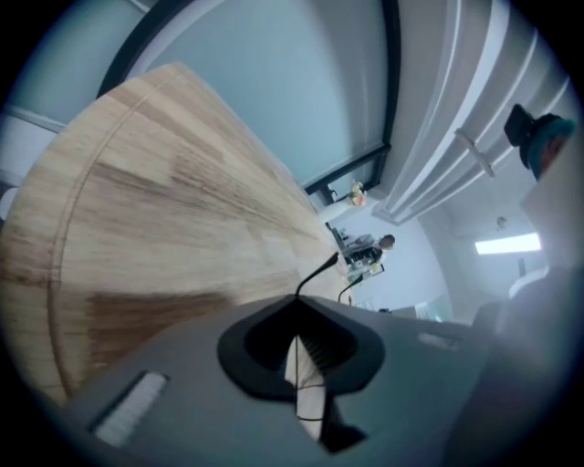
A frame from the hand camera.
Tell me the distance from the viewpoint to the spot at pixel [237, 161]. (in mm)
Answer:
The depth is 215 millimeters.
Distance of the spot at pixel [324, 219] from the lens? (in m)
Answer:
Roughly 0.913 meters from the viewpoint.
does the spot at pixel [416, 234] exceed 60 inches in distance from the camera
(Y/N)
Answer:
Y
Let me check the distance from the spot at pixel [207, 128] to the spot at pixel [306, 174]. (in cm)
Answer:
Straight line: 140.4 centimeters.
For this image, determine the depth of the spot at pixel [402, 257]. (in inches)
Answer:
Estimated at 108.2 inches.
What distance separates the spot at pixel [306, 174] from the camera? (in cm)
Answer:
147.5 centimeters, roughly.
